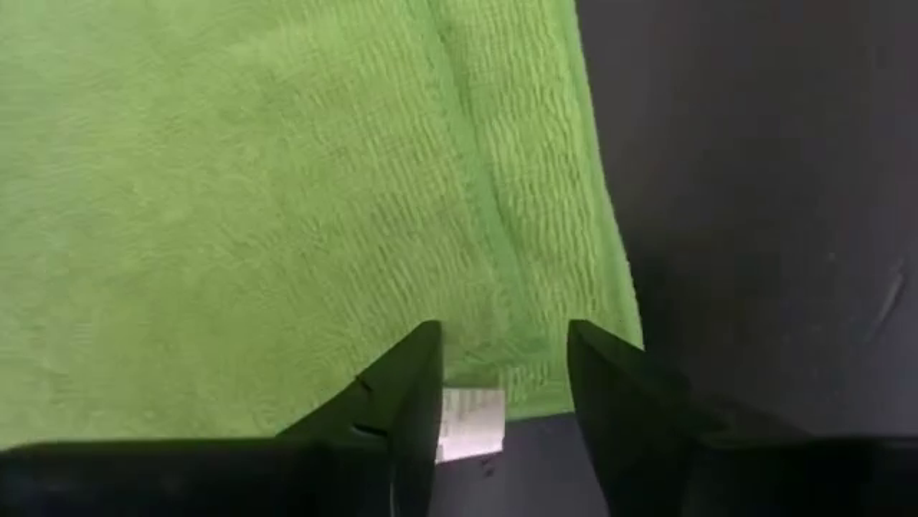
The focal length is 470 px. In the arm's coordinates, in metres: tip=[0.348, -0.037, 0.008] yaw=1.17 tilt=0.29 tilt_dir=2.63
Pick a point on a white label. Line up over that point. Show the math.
White label: at (469, 418)
Where the gripper would land: (498, 330)
Gap right in the image ≈ -0.006 m
Gap up in the image ≈ -0.023 m
Image right, in the arm's axes = (cos(yaw), sin(yaw)) = (cos(1.17), sin(1.17)) = (0.390, 0.921)
Image up, in the arm's axes = (-sin(yaw), cos(yaw)) = (-0.921, 0.390)
Move = gap right * image right + gap up * image up = -0.006 * (0.390, 0.921) + (-0.023) * (-0.921, 0.390) = (0.019, -0.014) m
Goal = tip + move = (0.348, -0.037) + (0.019, -0.014) = (0.367, -0.051) m
Length of the move = sqrt(0.019^2 + (-0.014)^2) = 0.024 m
Lined up already (within 0.02 m)? 0.024 >= 0.02, so no
